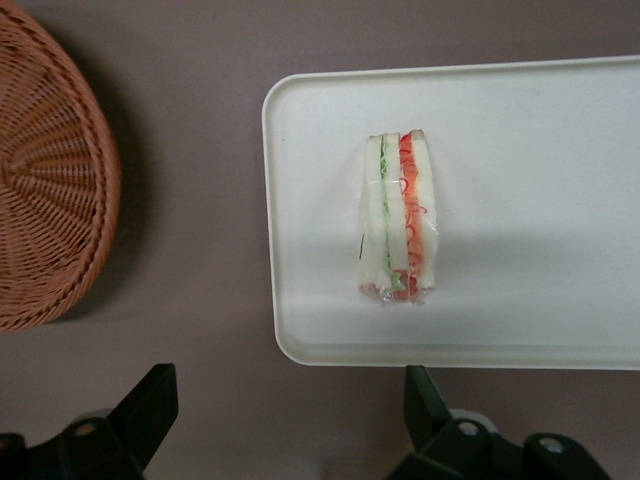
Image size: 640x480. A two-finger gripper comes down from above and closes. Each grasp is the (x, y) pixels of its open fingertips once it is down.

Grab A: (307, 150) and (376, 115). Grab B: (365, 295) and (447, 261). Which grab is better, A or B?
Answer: B

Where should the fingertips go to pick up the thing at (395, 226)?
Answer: [[357, 242], [448, 247]]

